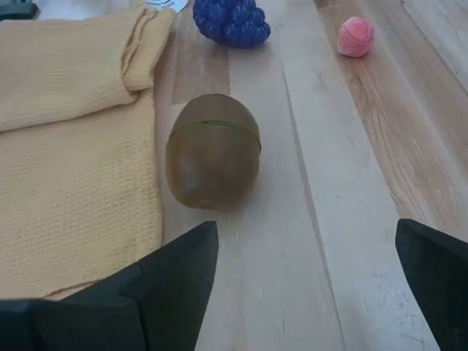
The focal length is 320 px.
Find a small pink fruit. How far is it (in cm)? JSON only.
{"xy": [356, 36], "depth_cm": 23.7}
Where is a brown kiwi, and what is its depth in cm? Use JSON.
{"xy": [212, 147], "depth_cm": 15.5}
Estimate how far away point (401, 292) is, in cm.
14.8
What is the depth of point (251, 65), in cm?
25.9
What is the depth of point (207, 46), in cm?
28.2
